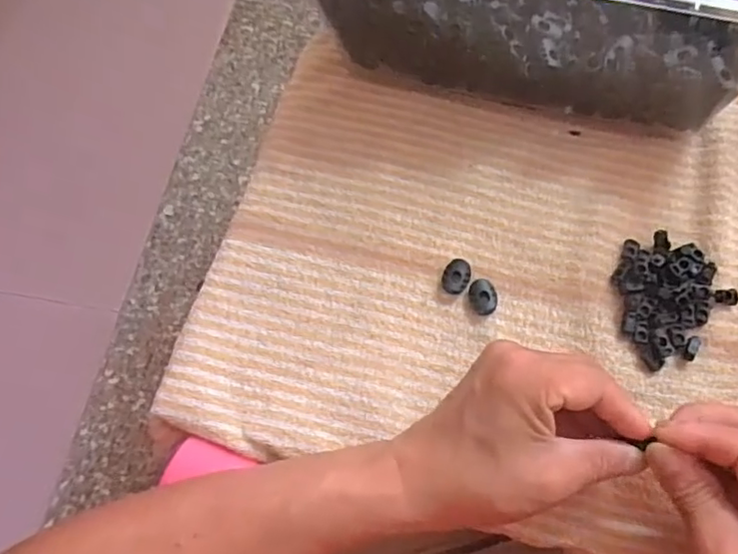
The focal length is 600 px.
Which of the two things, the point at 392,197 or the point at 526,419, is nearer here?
the point at 526,419

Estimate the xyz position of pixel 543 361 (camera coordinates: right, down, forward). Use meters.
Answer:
(0.083, 0.040, 0.277)

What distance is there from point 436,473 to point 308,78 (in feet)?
0.975

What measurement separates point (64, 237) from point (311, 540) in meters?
1.324

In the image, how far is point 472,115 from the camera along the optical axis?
425 mm

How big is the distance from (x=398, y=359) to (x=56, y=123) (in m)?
1.169

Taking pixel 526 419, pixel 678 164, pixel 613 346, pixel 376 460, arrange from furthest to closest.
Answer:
1. pixel 678 164
2. pixel 613 346
3. pixel 376 460
4. pixel 526 419

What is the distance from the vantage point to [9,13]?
1.221 meters

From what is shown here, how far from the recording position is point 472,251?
392mm

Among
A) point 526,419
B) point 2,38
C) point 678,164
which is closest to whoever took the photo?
point 526,419

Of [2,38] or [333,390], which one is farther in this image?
[2,38]

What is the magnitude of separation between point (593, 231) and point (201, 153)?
81.9cm

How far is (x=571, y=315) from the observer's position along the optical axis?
36.8cm

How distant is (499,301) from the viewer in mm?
378

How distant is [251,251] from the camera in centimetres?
41.3

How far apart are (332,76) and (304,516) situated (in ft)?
0.986

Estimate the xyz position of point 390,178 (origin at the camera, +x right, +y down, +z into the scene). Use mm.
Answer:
(17, -68, 418)

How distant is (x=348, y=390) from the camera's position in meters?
0.372

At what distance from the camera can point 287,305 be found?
39.8 cm

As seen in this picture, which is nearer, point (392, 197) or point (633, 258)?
point (633, 258)

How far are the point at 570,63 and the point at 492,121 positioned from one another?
7.0 centimetres

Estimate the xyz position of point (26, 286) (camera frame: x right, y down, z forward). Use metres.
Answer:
(-0.722, 0.022, 1.419)

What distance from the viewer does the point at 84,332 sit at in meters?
1.542
